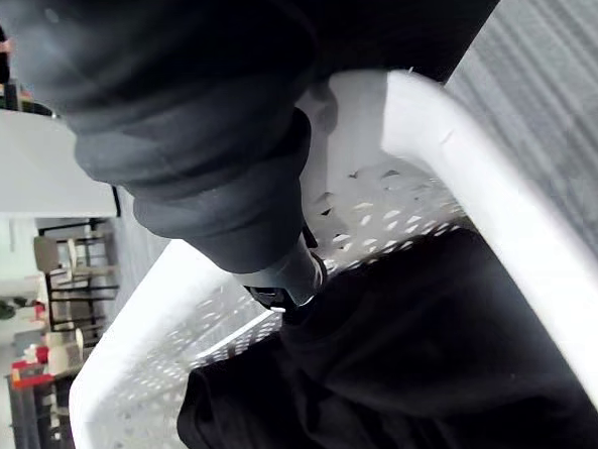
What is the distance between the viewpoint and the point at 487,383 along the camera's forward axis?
127 millimetres

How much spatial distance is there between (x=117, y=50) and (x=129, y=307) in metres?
0.109

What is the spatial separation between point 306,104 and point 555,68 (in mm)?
707

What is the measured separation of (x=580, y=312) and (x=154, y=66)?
9.2 cm

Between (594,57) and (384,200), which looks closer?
(384,200)

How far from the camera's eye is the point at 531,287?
7.5cm

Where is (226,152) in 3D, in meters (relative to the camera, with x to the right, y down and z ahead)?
(-0.012, -0.012, 0.049)

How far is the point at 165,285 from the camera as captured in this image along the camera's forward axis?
0.105m

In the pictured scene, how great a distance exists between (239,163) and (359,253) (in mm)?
99

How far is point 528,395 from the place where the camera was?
11.9 centimetres

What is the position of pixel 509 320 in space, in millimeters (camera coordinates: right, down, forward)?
(90, 41, 133)

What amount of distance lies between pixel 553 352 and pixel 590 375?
65mm

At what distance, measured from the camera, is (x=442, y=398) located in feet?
0.431

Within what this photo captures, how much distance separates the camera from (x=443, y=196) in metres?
0.120

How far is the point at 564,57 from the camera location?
55.1cm

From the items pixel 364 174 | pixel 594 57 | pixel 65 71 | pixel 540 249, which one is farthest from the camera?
pixel 594 57

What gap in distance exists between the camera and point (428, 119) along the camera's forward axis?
0.260ft

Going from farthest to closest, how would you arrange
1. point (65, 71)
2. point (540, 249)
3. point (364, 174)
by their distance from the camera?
point (364, 174)
point (540, 249)
point (65, 71)

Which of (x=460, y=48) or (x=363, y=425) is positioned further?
(x=363, y=425)

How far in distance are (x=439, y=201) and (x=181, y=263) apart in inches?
3.90

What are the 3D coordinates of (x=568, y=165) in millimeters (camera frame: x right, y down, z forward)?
(465, -101, 551)

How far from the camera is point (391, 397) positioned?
14.0 centimetres

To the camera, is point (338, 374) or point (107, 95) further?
point (338, 374)
